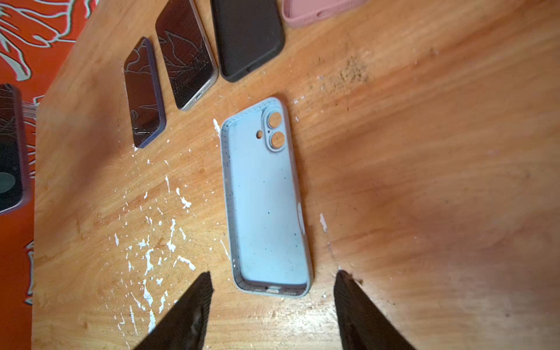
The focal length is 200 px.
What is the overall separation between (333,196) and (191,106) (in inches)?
7.53

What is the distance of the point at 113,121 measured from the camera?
0.34 metres

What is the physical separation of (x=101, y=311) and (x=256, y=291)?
0.32m

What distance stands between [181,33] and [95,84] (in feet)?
0.92

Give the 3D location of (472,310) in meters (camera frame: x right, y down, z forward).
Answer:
(0.108, 0.072, 0.106)

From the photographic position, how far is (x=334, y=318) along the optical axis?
0.14 meters

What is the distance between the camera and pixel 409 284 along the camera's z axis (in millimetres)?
120

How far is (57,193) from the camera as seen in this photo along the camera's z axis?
45.6cm

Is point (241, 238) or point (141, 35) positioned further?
point (141, 35)

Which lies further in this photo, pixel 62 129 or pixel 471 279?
pixel 62 129

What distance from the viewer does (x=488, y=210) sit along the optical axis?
106 mm

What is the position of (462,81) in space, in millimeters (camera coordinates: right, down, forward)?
(111, -48, 115)

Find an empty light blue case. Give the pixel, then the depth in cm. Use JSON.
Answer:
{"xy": [266, 197], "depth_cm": 17.5}

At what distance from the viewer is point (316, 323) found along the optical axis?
0.15 m

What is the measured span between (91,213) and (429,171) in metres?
0.49

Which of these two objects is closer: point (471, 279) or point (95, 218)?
point (471, 279)

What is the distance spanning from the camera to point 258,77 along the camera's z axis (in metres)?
0.19

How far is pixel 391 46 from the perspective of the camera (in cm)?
13.4
